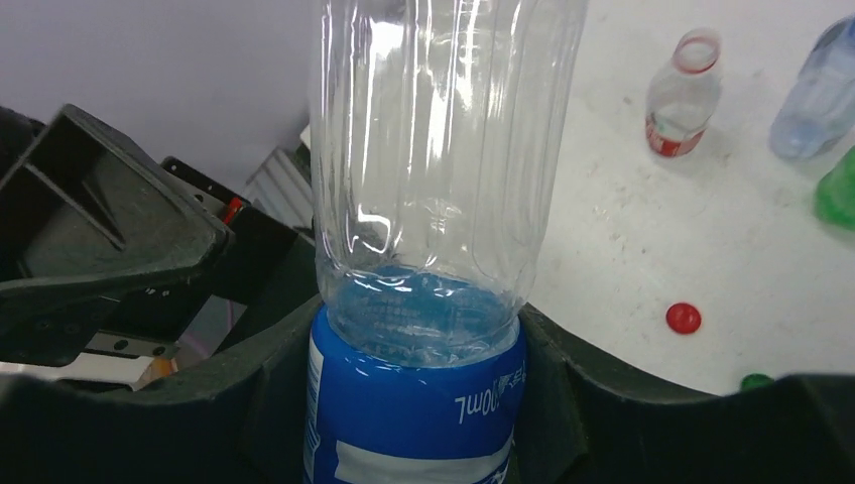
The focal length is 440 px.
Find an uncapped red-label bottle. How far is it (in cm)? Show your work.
Position in the image: (684, 97)
Edge pixels: (654, 76), (715, 107)
Apparent span = √((715 - 654)² + (107 - 76)²) = 68 px
Real span ≈ 6.0 cm
Depth = focal length · real span / apparent span = 440 · 6.0 / 68 = 38.8 cm
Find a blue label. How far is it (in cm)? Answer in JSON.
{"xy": [415, 403], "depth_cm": 6.4}
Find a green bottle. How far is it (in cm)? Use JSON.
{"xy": [837, 192], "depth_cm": 37.3}
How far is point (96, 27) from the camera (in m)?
0.497
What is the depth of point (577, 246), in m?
0.513
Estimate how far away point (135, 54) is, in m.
0.540
